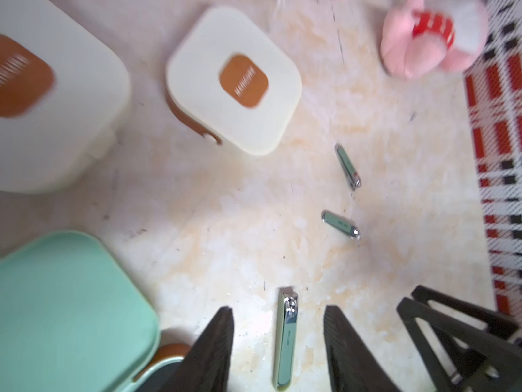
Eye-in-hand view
What's the left-right and up-down distance between where the gripper is pointing and the pink toy at pixel (415, 44) in millimeters?
right: 175 millimeters, up: 120 millimeters
Give the along-axis distance from the fingertip plane to the pink toy at pixel (415, 44). I need it in millimeters.
about 263 millimeters
